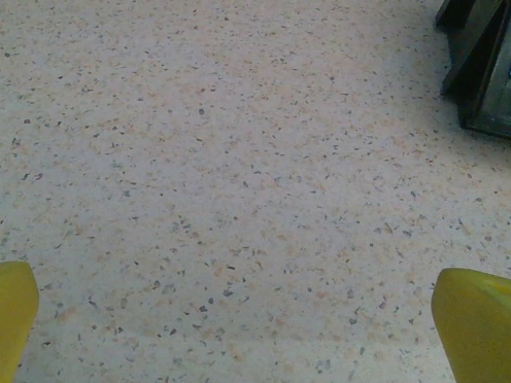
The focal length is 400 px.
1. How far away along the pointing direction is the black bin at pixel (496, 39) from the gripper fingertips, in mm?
Around 147 mm
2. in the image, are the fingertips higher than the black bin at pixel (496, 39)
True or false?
False
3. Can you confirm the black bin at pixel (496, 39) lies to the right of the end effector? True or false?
True
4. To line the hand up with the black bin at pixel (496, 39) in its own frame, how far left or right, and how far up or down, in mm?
Right by 139 mm; up by 25 mm
